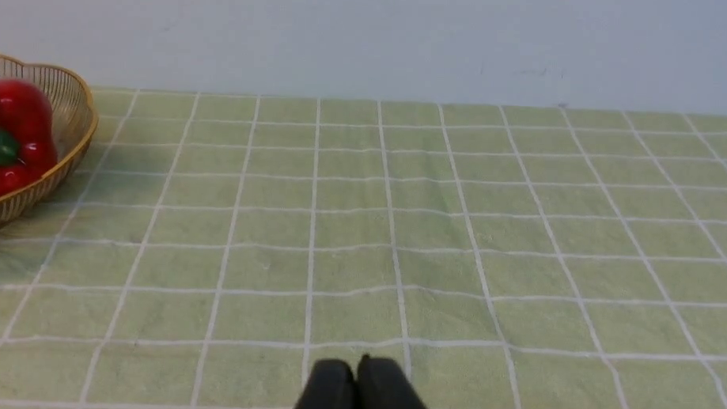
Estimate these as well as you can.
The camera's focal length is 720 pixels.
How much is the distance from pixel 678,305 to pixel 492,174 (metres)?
0.153

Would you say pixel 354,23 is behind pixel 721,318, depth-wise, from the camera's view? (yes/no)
yes

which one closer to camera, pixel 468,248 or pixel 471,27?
pixel 468,248

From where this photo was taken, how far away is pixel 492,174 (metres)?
0.493

